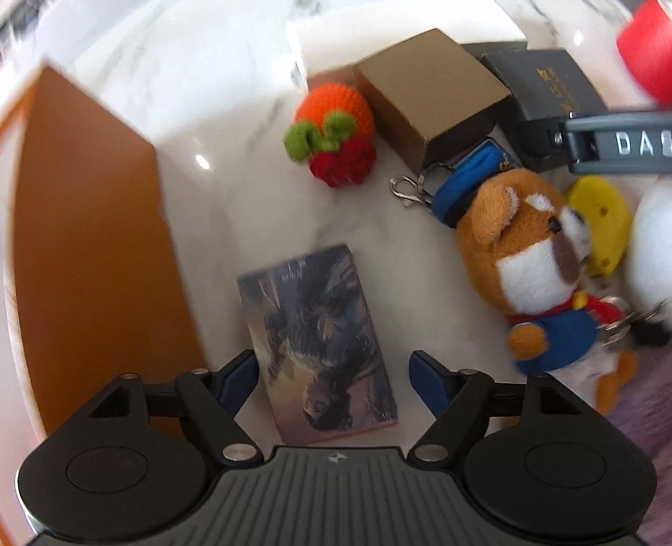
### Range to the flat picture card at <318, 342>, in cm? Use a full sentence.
The camera is separated from the flat picture card at <318, 342> by 13.3 centimetres.

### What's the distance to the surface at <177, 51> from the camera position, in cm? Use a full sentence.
Seen from the camera, the surface at <177, 51> lies at a depth of 21.0 centimetres.

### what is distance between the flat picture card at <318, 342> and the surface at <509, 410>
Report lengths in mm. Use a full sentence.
Taking depth into account, the flat picture card at <318, 342> and the surface at <509, 410> are 80 millimetres apart.

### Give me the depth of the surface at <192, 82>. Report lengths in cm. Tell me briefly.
The surface at <192, 82> is at a depth of 20.1 centimetres.

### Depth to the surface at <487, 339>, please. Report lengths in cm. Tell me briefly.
The depth of the surface at <487, 339> is 15.6 centimetres.

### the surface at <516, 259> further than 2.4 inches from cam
yes

